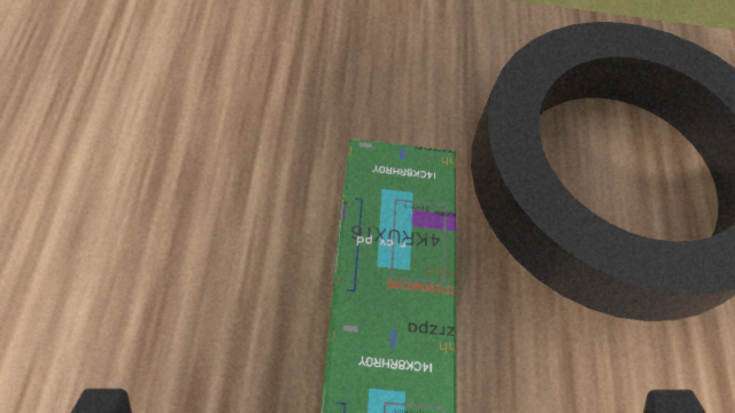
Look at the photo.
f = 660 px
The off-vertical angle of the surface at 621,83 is 0°.
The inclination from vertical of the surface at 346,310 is 90°.
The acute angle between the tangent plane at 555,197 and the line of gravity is 90°.
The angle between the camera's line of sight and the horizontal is 60°.
